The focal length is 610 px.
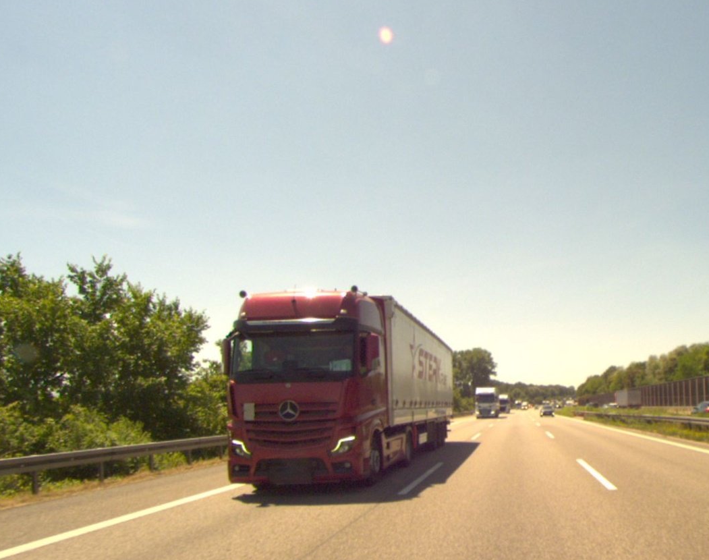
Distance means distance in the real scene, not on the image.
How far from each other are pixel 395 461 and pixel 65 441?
11.5 metres

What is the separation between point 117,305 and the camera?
27.4 metres

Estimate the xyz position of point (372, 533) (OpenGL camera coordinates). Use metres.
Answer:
(0.23, -3.36, -7.97)

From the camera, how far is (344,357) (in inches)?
504

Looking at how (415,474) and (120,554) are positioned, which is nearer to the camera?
(120,554)

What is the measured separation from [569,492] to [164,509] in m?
7.24

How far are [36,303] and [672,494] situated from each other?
2177cm

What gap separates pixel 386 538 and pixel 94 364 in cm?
1955

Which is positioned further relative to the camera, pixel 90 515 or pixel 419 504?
pixel 90 515

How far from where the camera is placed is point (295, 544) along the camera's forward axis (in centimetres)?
766

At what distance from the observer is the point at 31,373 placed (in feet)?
77.5

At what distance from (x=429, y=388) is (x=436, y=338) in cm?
244

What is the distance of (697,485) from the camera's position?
874 cm

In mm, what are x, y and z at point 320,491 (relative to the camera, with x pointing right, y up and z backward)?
(-654, -4255, -12452)

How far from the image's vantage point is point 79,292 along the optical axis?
1114 inches

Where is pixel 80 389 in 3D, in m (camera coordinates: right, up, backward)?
(-9.55, -4.29, -25.48)

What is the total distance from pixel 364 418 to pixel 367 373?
866 millimetres

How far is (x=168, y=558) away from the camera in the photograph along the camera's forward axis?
743 cm

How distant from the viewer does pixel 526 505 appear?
9.20 metres

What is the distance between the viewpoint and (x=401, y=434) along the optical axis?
1527 centimetres

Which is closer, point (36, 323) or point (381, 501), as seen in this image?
point (381, 501)

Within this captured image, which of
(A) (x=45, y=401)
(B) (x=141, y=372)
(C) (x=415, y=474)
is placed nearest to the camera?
(C) (x=415, y=474)

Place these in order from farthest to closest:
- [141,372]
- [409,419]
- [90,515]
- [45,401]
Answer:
1. [141,372]
2. [45,401]
3. [409,419]
4. [90,515]
